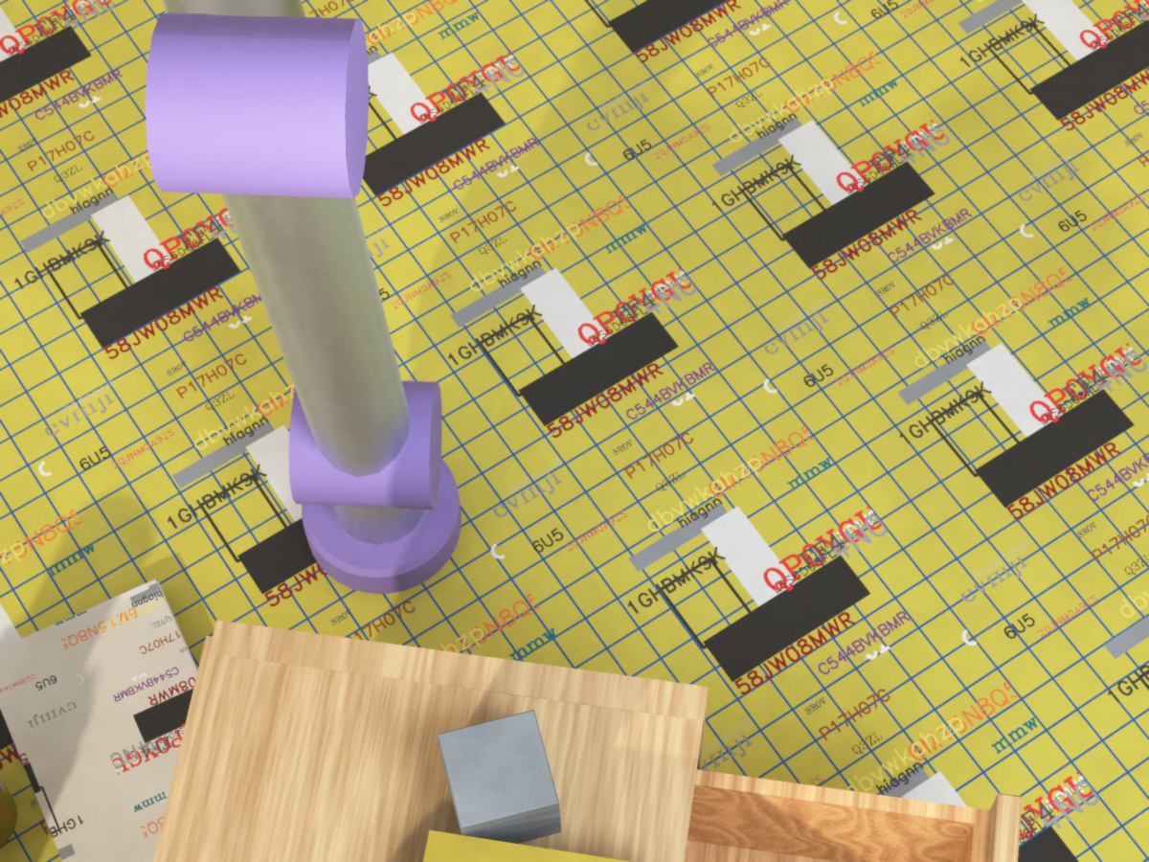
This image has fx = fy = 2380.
### Can you see whether the cube at x=501, y=780 or pixel x=530, y=408 is farther from the camera?
Pixel x=530, y=408 is the more distant one.

### Calculate the distance from the cube at x=501, y=780 to pixel x=137, y=57.
It's about 0.81m.

### In this picture, how far from the camera is pixel x=431, y=528?
Somewhere near 1.52m.

